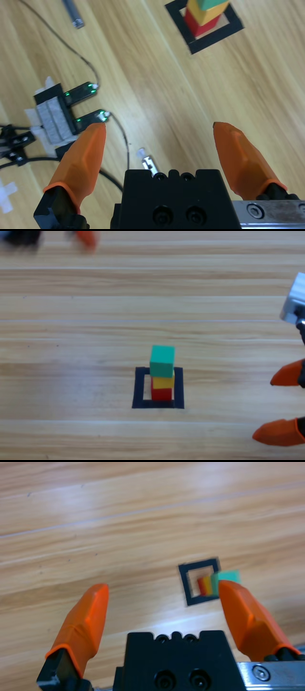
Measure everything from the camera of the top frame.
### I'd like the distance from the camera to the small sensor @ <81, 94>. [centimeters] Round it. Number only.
32

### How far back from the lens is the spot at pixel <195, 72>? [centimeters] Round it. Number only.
32

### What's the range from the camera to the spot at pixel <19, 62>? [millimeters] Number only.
339

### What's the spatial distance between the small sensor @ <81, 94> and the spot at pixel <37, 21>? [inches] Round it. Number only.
7

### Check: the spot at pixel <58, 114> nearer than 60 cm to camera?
yes

